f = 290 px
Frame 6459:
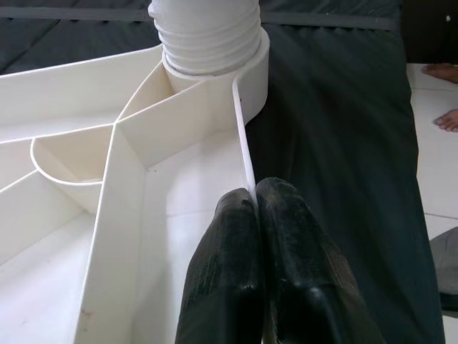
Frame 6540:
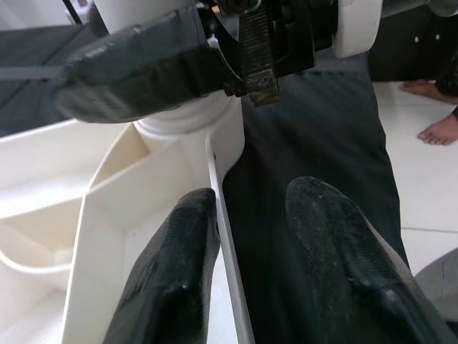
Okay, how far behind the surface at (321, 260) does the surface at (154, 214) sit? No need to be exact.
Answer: 3 in
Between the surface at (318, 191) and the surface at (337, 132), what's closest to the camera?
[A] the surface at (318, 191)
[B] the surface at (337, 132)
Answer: A
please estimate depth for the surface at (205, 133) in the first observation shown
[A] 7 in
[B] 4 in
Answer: A
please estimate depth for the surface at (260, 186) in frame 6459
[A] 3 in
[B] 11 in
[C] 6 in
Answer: A
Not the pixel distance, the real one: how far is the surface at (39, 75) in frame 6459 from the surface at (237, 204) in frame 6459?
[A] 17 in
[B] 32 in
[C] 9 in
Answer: C
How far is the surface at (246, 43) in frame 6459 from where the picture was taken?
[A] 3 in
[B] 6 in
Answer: B
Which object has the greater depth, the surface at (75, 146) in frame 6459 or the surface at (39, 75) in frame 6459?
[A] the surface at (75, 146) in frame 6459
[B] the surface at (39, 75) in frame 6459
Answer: B
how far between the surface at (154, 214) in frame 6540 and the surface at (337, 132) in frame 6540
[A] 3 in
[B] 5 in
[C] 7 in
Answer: B
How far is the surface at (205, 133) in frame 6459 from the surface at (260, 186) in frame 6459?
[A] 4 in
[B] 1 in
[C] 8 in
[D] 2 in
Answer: A
